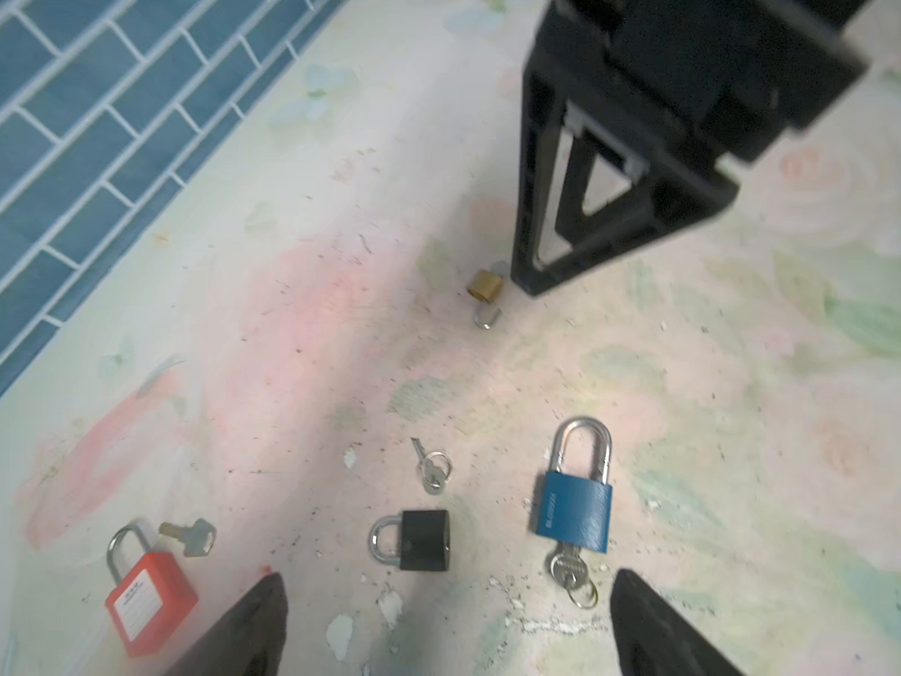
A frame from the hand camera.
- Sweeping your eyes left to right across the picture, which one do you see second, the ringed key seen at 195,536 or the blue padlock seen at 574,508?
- The blue padlock
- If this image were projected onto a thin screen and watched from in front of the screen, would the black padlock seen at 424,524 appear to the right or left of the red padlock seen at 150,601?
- Right
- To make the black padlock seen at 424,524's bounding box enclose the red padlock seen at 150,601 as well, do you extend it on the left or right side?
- Left
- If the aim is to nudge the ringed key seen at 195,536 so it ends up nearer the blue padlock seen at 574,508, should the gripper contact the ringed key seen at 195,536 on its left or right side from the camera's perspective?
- Left
